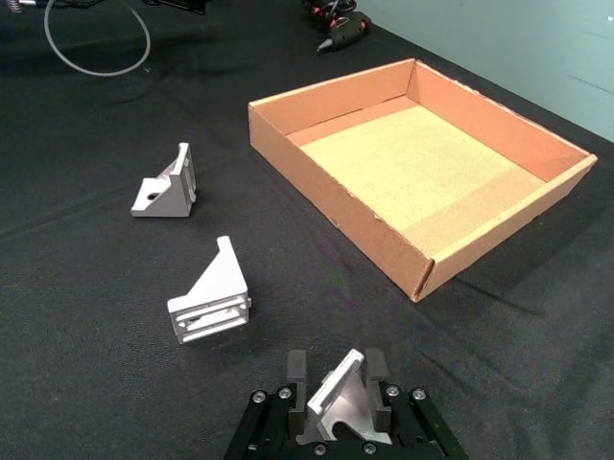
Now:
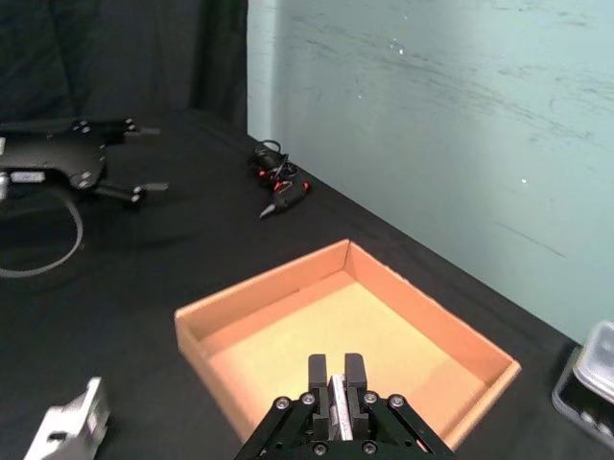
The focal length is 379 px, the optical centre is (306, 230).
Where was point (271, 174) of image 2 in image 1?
[326, 10]
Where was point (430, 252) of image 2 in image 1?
[497, 85]
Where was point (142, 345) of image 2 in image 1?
[217, 143]
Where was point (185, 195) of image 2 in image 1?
[240, 34]
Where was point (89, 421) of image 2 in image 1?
[185, 173]
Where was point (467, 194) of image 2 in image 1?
[538, 45]
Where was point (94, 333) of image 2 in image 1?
[172, 133]
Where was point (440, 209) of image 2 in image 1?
[504, 68]
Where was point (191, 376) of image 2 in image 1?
[265, 165]
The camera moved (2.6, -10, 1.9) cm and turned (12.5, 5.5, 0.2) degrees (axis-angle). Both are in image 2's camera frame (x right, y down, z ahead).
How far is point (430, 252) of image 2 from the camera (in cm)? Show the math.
Match in image 1: (497, 85)
Lens distortion: small
With the camera's turn undone = (497, 85) rotated by (-12.5, -5.5, -0.2) degrees = (444, 177)
Parallax in y = 177 - 252 = -75 px
Pixels from centre = 177 - 230 = -53 px
Depth = (focal length × move down - pixels from centre × move ahead) / parallax = (379 × (-10) - (-53) × 1.9) / (-75) = (-3790 - (-100.7)) / (-75) = -3689.3 / (-75) = 49.2 cm
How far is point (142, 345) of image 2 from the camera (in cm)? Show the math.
Match in image 1: (217, 143)
Lens distortion: small
With the camera's turn undone = (217, 143) rotated by (-12.5, -5.5, -0.2) degrees = (180, 226)
Parallax in y = 226 - 345 = -119 px
Pixels from centre = 226 - 230 = -4 px
Depth = (focal length × move down - pixels from centre × move ahead) / parallax = (379 × (-10) - (-4) × 1.9) / (-119) = (-3790 - (-7.6)) / (-119) = -3782.4 / (-119) = 31.8 cm
